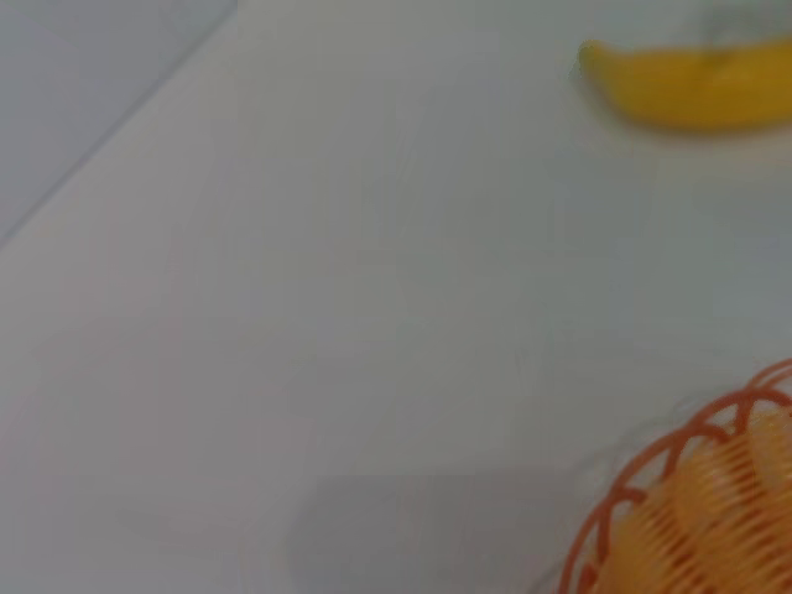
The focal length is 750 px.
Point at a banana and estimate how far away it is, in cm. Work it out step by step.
Pixel: (693, 86)
Endpoints: (685, 50), (687, 131)
Span in pixels = √((687 - 685)² + (131 - 50)²) = 81 px
Real span ≈ 4.1 cm
Depth = focal length × real span / span in pixels = 750 × 4.1 / 81 = 38.0 cm
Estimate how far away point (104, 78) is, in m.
0.402
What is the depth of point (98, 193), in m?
0.409
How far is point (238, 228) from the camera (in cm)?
37.7
